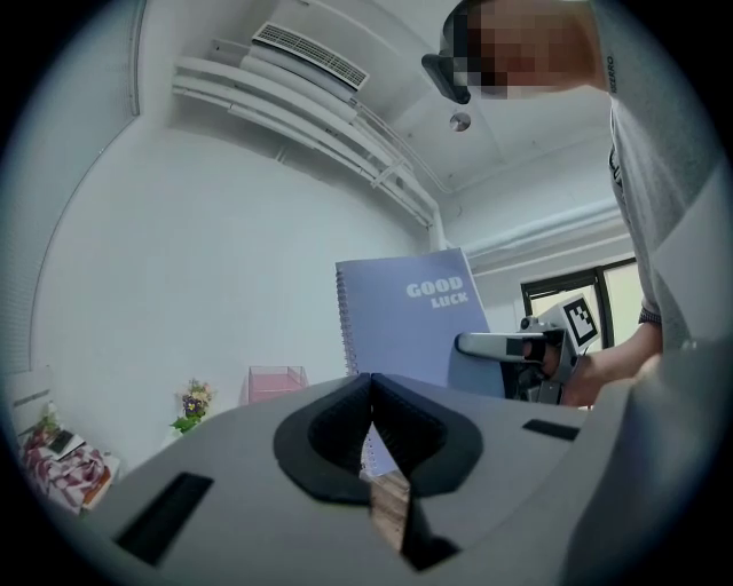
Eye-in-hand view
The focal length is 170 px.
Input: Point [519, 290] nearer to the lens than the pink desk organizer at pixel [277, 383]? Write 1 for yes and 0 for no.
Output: 0
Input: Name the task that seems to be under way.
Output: handling a notebook with grippers
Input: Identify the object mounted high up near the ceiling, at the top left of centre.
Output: It is a white air conditioning unit with a slatted vent.
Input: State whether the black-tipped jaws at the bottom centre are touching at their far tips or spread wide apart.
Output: touching at the tips
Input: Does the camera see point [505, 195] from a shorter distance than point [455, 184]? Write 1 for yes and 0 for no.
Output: 1
